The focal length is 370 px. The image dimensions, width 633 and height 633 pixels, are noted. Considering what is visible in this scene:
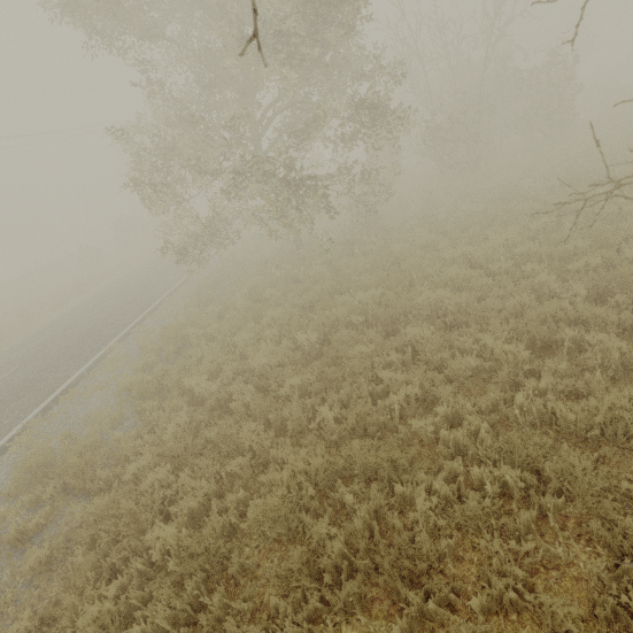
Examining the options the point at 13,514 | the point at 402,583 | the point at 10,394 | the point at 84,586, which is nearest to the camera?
the point at 402,583

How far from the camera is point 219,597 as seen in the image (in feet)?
12.9

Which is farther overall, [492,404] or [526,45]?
[526,45]

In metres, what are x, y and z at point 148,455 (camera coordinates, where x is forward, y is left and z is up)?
(6.08, 2.73, -2.26)

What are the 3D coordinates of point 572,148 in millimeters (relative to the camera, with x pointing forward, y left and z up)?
(16543, -11756, 7703)

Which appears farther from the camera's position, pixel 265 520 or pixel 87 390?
pixel 87 390

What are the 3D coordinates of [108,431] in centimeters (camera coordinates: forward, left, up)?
(782, 436, -240)

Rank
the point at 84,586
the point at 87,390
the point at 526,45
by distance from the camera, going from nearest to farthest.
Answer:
the point at 84,586 → the point at 87,390 → the point at 526,45

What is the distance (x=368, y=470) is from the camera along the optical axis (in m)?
4.91

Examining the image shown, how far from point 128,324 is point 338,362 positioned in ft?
33.5

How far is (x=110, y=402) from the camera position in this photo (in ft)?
29.4

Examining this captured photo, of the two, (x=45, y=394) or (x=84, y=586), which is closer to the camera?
(x=84, y=586)

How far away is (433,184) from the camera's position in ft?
64.6

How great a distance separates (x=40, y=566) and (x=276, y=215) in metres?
9.35

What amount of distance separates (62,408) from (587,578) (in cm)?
1083

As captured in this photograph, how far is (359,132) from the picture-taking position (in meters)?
12.5

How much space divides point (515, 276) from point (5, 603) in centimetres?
1034

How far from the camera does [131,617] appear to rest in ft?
14.3

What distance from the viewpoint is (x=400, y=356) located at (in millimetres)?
6784

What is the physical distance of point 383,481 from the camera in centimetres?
481

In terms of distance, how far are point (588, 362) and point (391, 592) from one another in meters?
4.11

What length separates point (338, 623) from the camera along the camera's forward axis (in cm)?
365

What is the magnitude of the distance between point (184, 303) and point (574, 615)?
1381 centimetres
